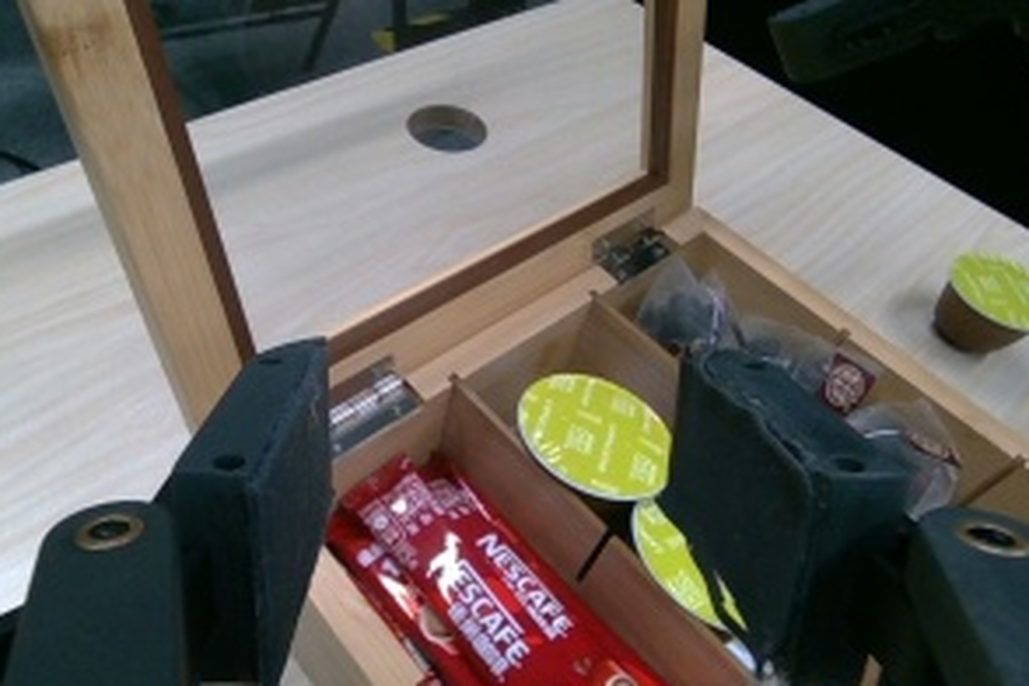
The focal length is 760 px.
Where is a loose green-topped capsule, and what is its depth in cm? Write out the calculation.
Position in the image: (988, 299)
Endpoints: (982, 351), (1017, 263)
Size in the image = sqrt((1017 - 982)**2 + (351 - 263)**2) = 95 px
True size ~ 5.0 cm
Distance from the camera = focal length * true size / size in the image = 760 * 5.0 / 95 = 40.0 cm
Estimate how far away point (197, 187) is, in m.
0.182
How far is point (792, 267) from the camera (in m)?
0.422
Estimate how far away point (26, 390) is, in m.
0.316
